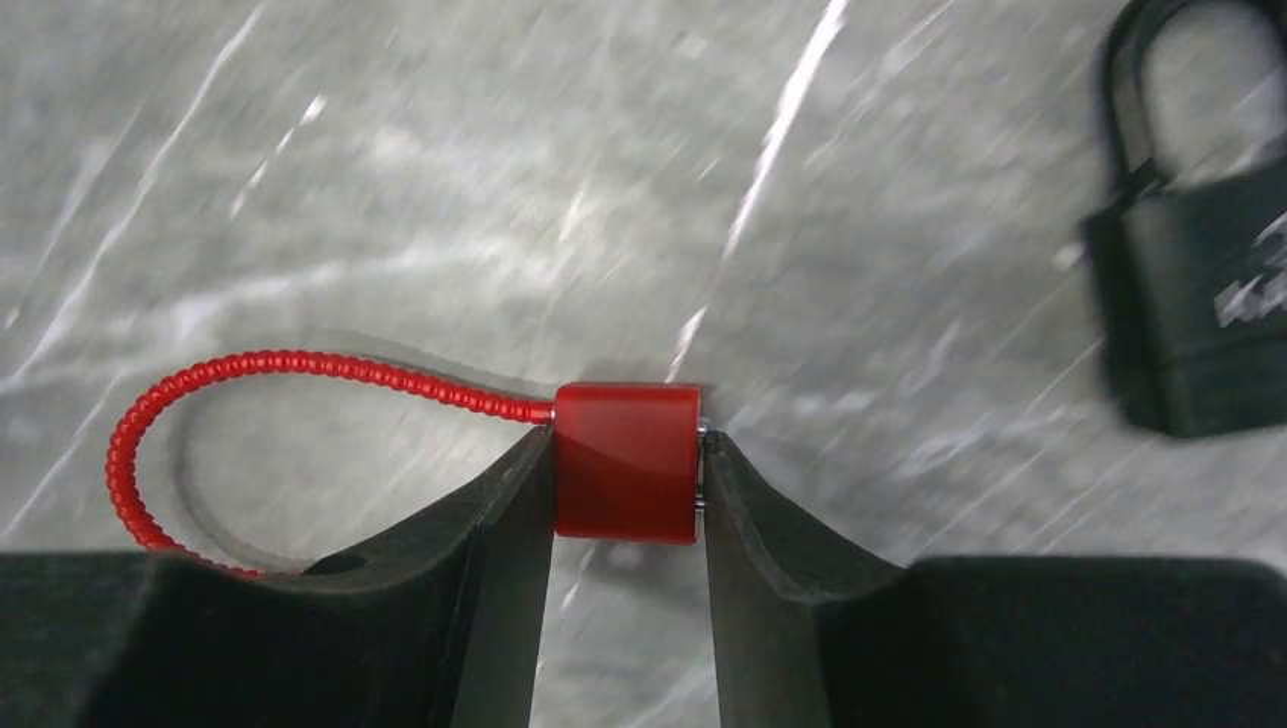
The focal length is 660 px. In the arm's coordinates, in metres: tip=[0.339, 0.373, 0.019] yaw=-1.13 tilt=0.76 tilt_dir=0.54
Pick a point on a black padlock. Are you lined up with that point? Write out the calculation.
Black padlock: at (1186, 243)
Spot straight below the gripper: (630, 443)
Error right in the picture: about 0.107 m
Error up in the picture: about 0.044 m
Picture right, in the arm's axes = (cos(yaw), sin(yaw)) = (cos(-1.13), sin(-1.13)) = (0.427, -0.904)
Picture up, in the arm's axes = (-sin(yaw), cos(yaw)) = (0.904, 0.427)
Move = error right * picture right + error up * picture up = 0.107 * (0.427, -0.904) + 0.044 * (0.904, 0.427) = (0.085, -0.078) m
New position = tip + move = (0.339, 0.373) + (0.085, -0.078) = (0.424, 0.295) m
Length of the move = sqrt(0.085^2 + (-0.078)^2) = 0.115 m
Lined up (within 0.02 m)? 0.115 >= 0.02, so no
